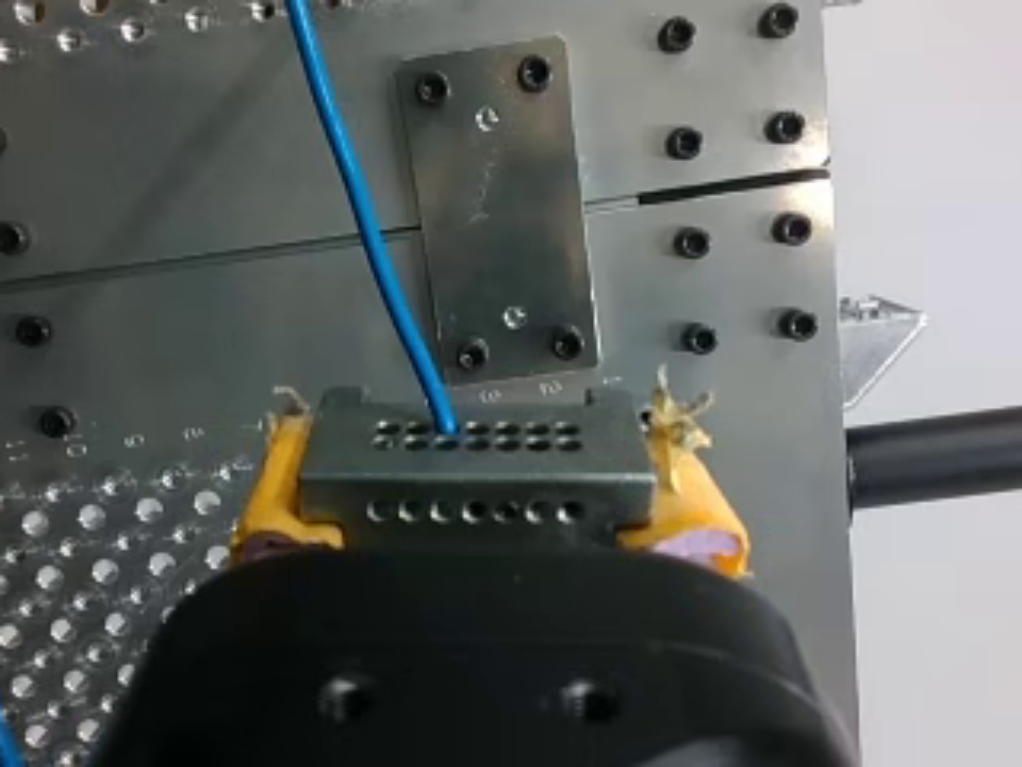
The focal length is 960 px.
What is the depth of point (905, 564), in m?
0.36
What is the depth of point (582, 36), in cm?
28.8
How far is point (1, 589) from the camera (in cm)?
34.0
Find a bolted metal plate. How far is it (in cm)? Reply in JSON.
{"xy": [493, 126], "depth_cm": 29.0}
